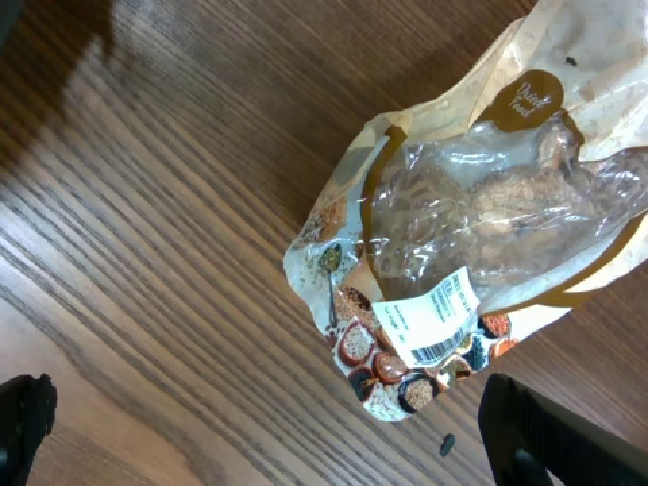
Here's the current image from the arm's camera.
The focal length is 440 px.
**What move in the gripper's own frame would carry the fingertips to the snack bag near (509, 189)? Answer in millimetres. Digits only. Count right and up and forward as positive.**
[+87, +22, +76]

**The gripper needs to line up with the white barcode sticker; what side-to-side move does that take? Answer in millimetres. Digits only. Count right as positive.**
+66

